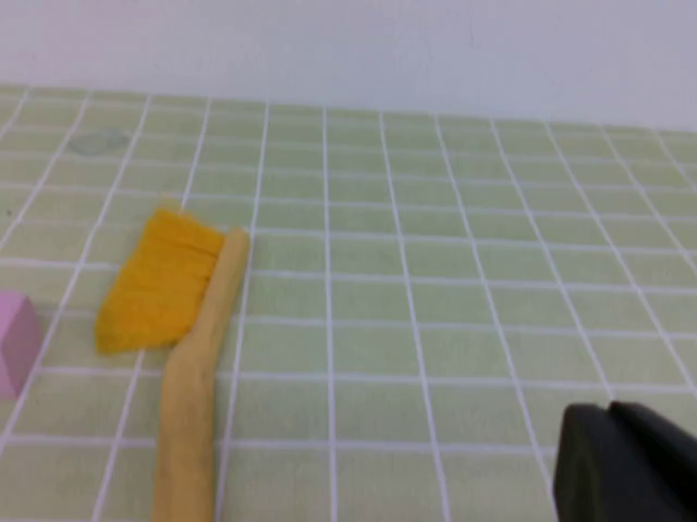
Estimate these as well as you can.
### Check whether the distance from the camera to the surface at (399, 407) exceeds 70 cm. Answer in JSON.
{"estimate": false}

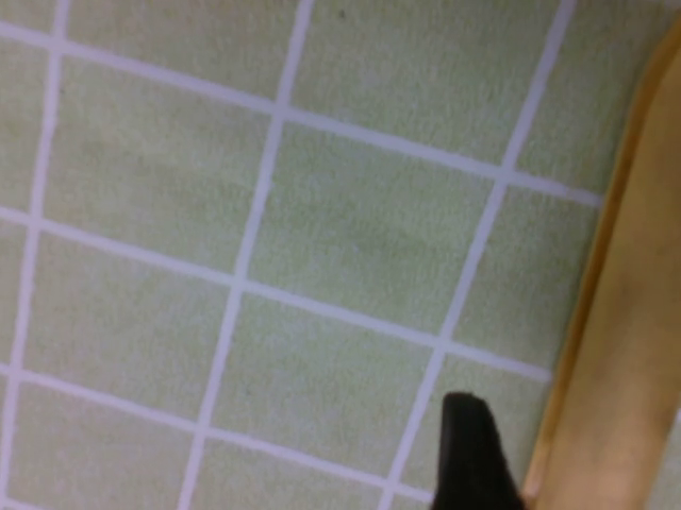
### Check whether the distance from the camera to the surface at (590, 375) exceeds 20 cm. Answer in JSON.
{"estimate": false}

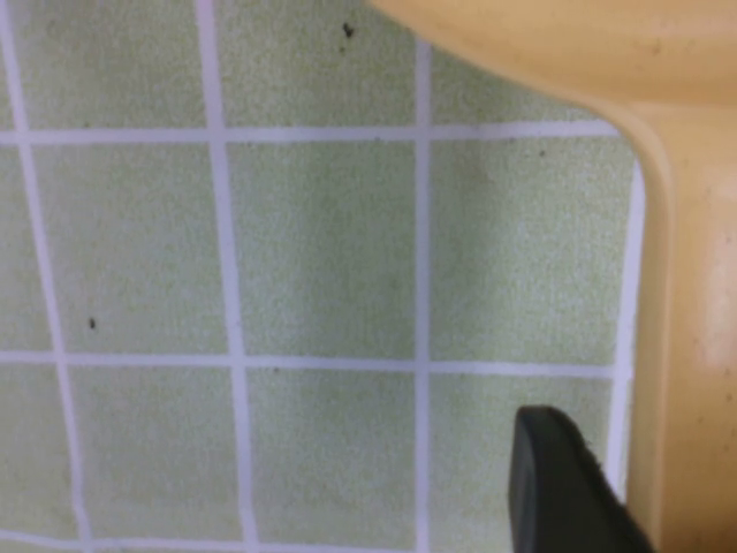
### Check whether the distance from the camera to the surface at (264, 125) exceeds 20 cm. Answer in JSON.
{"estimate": false}

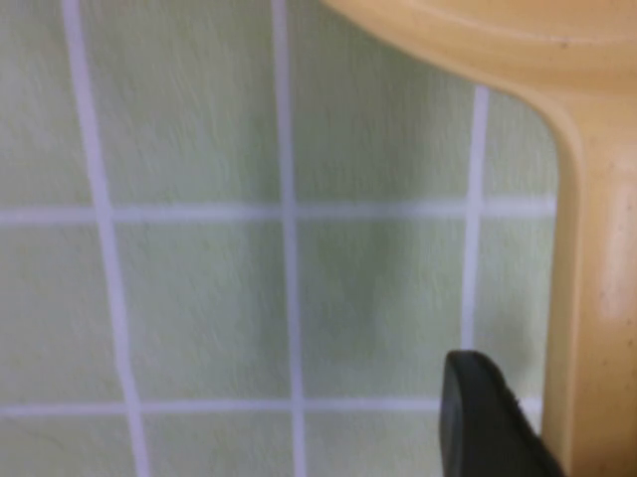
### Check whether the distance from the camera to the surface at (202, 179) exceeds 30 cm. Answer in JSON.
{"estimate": false}

